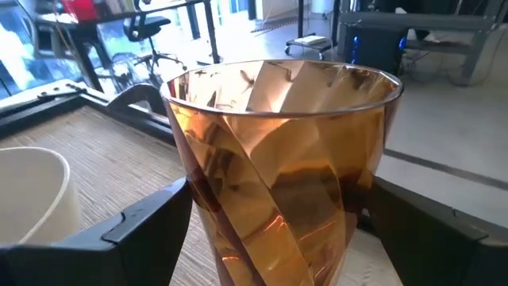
How far from the tips of my gripper is the amber faceted cup at 282,171? In mm, please. Digits only. -> 35
